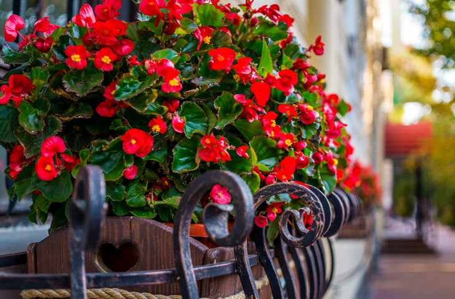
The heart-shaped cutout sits 1088 mm from the camera.
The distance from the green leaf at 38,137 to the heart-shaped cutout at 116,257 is 207 mm.
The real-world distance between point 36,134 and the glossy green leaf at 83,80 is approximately 100 mm.
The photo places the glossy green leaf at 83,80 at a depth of 1021 mm.
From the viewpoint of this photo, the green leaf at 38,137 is 1031 mm away.
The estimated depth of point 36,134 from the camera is 1032 mm.
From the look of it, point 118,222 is 1028 mm from the camera.
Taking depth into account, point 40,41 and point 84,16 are 77 mm apart.
